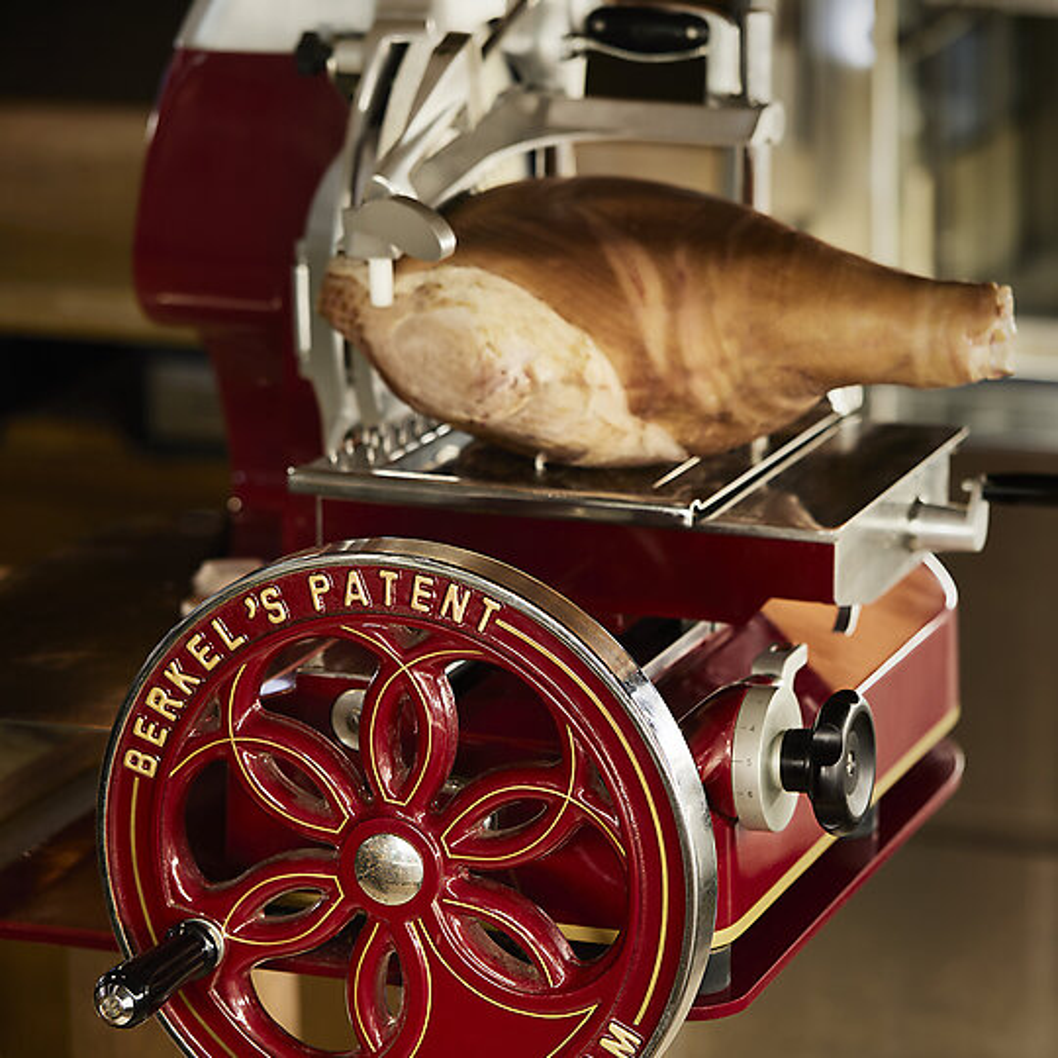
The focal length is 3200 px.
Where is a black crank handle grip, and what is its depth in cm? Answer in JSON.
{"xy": [157, 974], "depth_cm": 169.0}
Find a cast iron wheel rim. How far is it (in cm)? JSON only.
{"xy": [412, 810], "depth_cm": 169.6}
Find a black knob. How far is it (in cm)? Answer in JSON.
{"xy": [833, 763], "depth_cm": 169.9}
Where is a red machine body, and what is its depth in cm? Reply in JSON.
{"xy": [604, 567], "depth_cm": 186.6}
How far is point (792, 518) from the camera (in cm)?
183.3
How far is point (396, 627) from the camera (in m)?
1.70
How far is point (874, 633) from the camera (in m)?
1.97
